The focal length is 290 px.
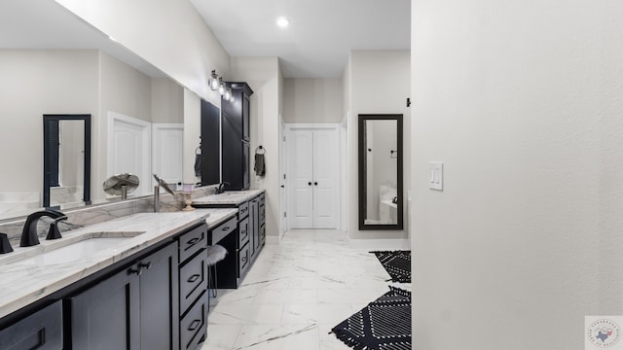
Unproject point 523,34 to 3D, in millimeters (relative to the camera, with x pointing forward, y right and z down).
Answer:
(712, 520, -346)

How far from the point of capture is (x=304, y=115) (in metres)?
5.59

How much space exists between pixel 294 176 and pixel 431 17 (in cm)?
461

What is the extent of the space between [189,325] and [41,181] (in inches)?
42.4

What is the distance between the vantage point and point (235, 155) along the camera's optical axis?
13.2 ft

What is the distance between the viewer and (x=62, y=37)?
1512 mm

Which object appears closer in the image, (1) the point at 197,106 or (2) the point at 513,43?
(2) the point at 513,43

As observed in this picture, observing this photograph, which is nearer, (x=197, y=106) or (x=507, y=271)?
(x=507, y=271)

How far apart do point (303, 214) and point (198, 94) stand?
3250mm

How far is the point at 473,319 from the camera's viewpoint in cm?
95

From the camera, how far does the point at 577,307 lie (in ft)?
1.87

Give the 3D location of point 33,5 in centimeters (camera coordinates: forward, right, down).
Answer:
(136, -131, -80)

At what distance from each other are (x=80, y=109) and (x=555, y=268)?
6.96ft

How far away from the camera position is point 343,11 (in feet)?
10.9

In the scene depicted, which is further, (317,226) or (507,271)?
(317,226)

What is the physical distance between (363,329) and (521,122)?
1.91 metres

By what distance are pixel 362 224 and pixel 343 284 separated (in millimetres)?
1489

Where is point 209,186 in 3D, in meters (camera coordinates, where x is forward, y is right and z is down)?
(3.60, -1.26, 0.14)

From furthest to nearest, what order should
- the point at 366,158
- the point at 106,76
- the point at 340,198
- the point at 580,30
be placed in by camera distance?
the point at 340,198, the point at 366,158, the point at 106,76, the point at 580,30

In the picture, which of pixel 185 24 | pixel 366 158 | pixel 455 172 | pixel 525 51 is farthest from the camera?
pixel 366 158

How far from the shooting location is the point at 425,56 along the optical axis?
4.41 feet

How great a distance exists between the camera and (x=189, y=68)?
305 cm

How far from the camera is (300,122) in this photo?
5.59 m
